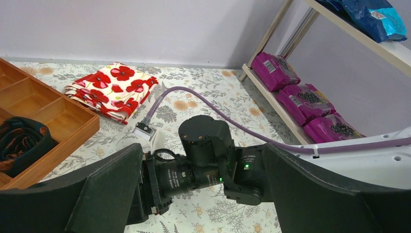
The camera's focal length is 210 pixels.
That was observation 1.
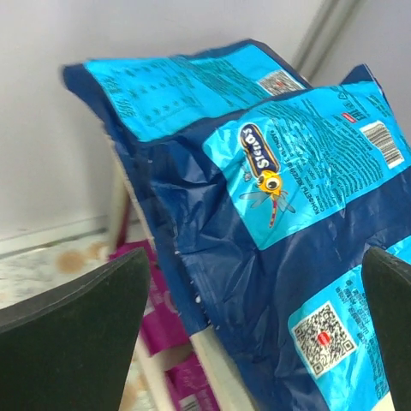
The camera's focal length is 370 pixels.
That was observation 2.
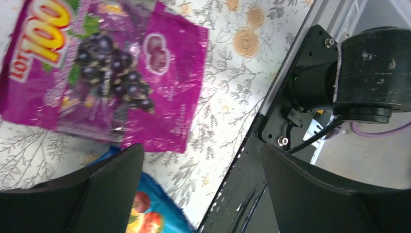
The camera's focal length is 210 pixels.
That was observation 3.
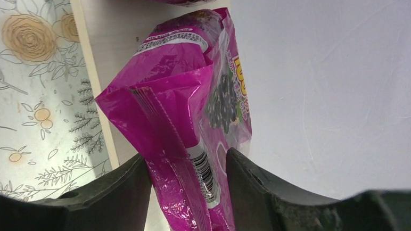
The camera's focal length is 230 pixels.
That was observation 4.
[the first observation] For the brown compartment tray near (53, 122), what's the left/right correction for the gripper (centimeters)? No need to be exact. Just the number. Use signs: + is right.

-32

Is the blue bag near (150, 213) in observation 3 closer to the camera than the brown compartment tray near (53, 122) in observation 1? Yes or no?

yes

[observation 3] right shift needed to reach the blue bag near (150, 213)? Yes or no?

no

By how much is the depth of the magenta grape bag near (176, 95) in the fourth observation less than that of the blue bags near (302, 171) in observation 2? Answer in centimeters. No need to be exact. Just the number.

11

